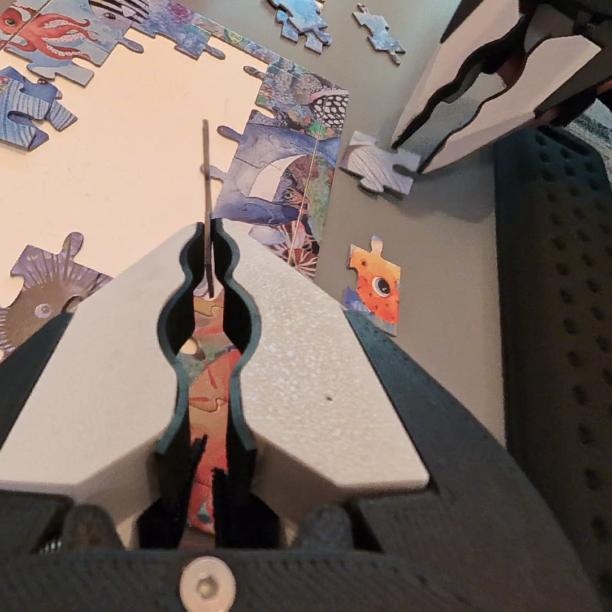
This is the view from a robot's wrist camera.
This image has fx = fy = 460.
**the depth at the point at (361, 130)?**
Somewhere near 327 mm.

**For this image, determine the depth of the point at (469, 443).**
It's roughly 77 mm from the lens.

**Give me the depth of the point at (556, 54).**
I'd estimate 273 mm.

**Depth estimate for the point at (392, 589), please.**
Close to 54 mm.

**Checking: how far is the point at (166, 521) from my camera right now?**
165 mm.

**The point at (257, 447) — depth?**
Estimated at 70 mm.

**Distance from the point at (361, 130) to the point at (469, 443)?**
roughly 289 mm

